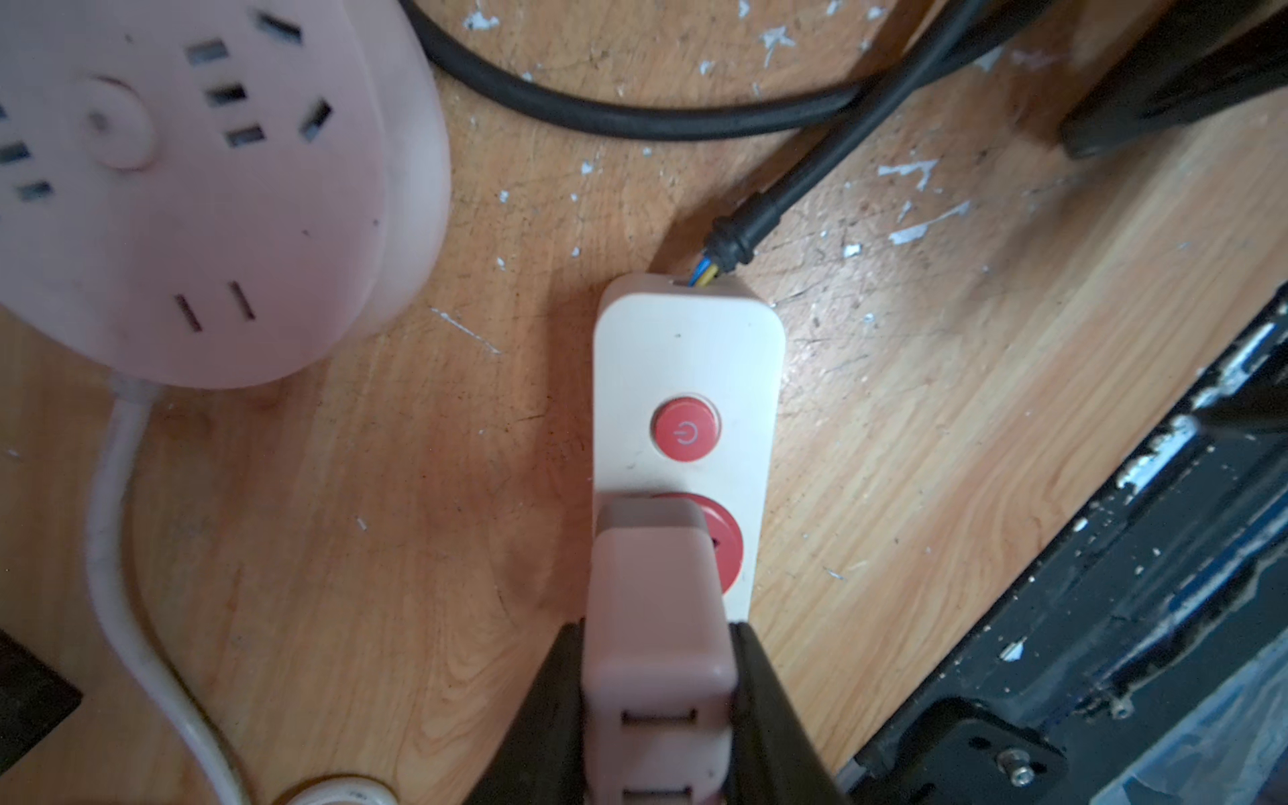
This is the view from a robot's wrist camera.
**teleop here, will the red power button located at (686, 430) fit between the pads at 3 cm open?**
Yes.

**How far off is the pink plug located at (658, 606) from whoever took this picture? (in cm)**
8.1

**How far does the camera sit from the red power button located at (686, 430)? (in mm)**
107

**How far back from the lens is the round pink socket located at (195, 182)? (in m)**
0.088

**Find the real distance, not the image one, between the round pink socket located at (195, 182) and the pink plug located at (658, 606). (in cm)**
11.7

